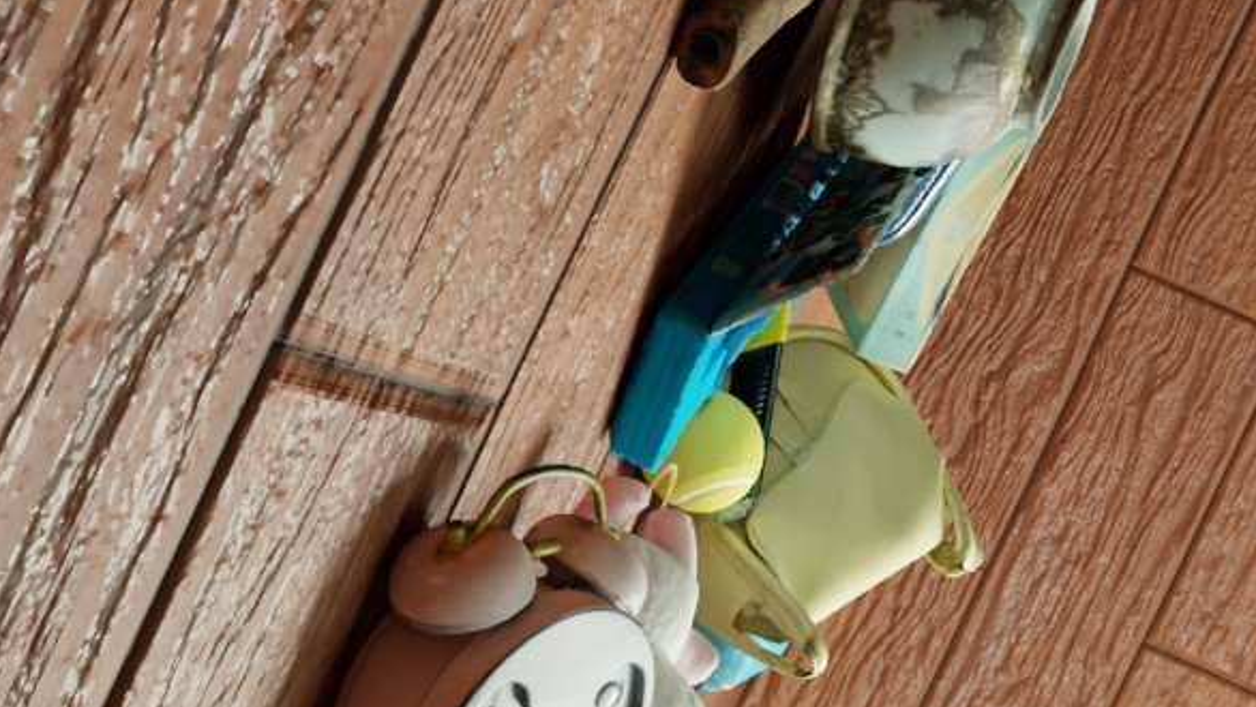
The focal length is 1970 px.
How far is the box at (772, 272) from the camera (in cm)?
98.2
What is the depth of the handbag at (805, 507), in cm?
114.6
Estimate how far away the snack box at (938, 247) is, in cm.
120.7
